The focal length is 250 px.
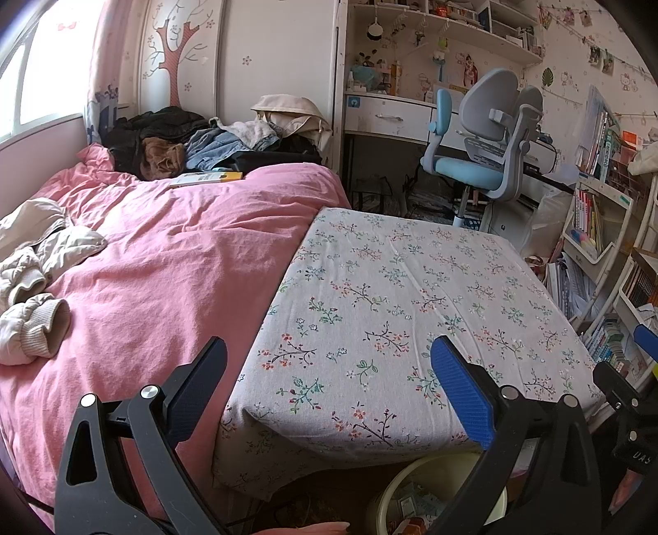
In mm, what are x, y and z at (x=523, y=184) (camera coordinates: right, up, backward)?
(929, 392, -887)

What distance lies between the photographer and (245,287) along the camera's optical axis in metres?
0.31

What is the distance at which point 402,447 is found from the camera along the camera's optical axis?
178mm

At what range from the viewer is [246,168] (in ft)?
2.50

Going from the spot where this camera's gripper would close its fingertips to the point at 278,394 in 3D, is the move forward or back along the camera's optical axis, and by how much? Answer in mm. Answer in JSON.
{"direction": "forward", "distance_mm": 72}

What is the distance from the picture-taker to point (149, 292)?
0.26 m

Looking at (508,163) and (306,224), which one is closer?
(306,224)

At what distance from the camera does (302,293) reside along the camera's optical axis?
32.8cm

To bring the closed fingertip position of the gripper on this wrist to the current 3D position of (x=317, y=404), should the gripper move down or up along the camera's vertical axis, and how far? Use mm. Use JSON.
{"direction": "down", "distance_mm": 84}

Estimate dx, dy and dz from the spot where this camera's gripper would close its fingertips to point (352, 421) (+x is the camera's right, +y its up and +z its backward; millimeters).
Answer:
(22, -95, -56)

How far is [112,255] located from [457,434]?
51.1 centimetres

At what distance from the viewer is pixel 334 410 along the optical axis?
19.4 cm

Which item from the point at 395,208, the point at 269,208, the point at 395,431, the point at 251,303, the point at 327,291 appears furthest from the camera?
the point at 395,208

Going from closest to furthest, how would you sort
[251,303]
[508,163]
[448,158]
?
[251,303]
[508,163]
[448,158]

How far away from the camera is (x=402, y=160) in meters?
1.50

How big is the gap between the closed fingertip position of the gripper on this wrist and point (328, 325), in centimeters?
15.7

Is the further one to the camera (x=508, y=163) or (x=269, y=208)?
(x=508, y=163)

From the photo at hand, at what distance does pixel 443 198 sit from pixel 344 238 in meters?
1.27

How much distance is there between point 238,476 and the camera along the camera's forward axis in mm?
196

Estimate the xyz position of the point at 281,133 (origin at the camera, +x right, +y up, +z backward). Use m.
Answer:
(-0.182, 0.538, -0.906)

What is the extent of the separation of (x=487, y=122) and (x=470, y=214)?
2.501ft

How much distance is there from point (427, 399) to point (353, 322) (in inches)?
4.93

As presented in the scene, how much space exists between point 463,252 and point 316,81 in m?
0.97

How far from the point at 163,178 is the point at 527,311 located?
115.8 cm

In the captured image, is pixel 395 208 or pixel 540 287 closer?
pixel 540 287

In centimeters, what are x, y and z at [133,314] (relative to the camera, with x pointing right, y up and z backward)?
(-22.0, -5.3, -22.3)

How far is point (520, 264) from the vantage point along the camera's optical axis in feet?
1.41
